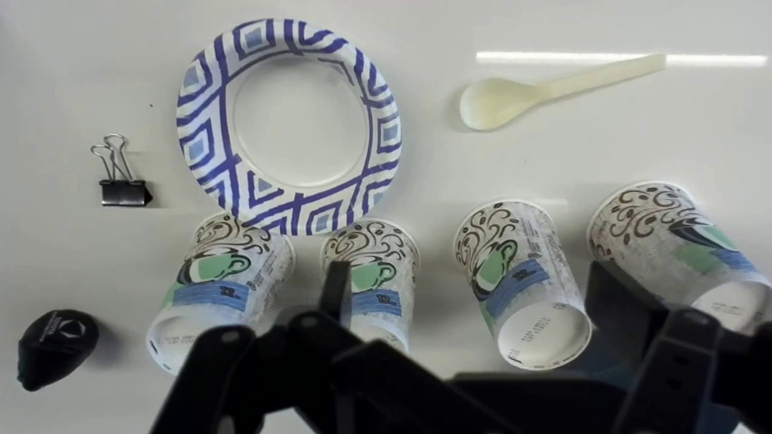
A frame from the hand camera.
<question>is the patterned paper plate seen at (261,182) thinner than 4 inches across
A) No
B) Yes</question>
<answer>A</answer>
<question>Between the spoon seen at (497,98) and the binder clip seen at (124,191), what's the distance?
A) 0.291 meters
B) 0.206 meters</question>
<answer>A</answer>
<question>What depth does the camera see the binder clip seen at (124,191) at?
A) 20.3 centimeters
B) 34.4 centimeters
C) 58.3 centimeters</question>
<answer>B</answer>
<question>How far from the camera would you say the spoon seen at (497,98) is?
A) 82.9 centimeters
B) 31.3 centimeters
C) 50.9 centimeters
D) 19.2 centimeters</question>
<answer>B</answer>
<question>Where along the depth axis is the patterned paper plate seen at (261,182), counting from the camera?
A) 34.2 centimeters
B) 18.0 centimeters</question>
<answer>A</answer>
